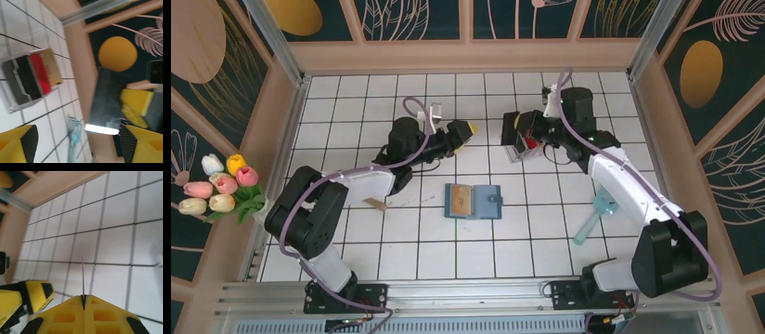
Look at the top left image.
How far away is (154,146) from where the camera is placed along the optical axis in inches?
2.72

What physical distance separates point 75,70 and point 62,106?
290 mm

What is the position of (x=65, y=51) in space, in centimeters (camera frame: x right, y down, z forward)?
(-7.7, -14.7, 64.9)

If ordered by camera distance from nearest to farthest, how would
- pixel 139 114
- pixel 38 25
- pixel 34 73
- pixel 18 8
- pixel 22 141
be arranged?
pixel 22 141, pixel 139 114, pixel 34 73, pixel 18 8, pixel 38 25

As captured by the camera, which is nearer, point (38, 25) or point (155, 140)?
point (155, 140)

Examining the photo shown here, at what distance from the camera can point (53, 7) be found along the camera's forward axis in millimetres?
612

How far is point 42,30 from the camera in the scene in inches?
18.33

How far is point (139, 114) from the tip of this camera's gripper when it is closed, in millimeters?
112

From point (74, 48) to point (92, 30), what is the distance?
0.432ft

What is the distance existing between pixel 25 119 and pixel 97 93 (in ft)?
0.65

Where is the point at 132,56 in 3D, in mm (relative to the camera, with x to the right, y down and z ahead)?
(245, -120, 660)

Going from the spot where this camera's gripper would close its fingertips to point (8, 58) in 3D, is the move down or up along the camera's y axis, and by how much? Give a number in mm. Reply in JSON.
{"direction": "up", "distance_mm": 78}

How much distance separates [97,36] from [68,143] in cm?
52.5

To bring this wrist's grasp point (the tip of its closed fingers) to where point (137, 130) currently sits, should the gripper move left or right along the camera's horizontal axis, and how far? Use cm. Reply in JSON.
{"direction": "right", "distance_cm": 3.5}

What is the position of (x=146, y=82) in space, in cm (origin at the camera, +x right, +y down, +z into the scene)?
(30.7, 0.3, 64.2)

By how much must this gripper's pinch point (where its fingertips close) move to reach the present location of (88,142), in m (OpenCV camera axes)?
(0.034, 0.261, 0.556)

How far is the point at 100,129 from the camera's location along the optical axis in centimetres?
17.8

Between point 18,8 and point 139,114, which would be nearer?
point 139,114

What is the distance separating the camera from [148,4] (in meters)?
0.64

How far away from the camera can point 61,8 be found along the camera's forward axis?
63.7 centimetres

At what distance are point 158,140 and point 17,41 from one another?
0.35 meters

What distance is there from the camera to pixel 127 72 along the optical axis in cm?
66.4

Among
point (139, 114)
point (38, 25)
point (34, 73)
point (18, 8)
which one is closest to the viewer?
point (139, 114)

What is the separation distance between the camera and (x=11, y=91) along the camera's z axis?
26.8 centimetres

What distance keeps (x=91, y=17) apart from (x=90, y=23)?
0.04 metres

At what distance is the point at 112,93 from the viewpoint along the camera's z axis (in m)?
0.18

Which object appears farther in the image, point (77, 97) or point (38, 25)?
point (77, 97)
